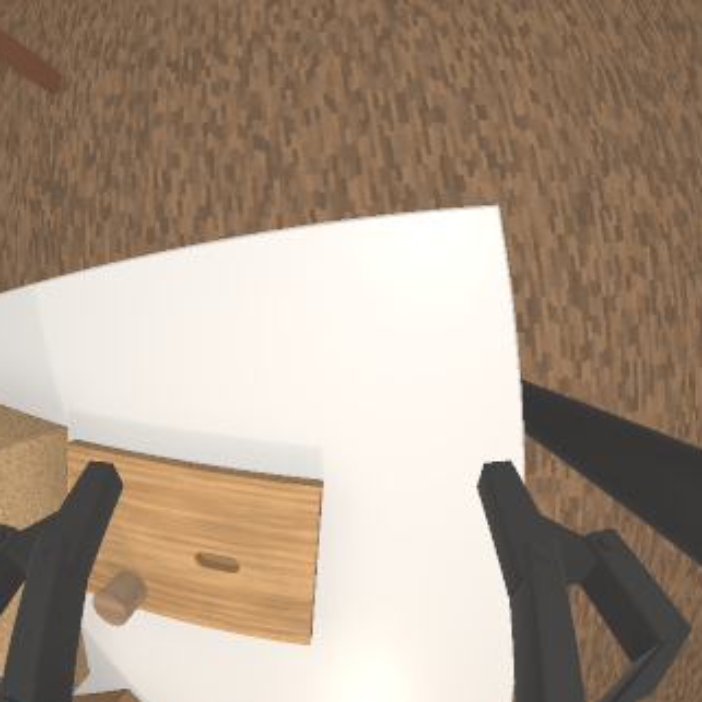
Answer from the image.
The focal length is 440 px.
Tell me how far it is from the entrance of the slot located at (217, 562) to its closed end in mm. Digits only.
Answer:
9
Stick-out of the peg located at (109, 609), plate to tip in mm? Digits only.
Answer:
30
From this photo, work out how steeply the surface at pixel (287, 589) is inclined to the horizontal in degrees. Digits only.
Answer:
0
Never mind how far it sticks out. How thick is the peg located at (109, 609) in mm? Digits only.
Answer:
25
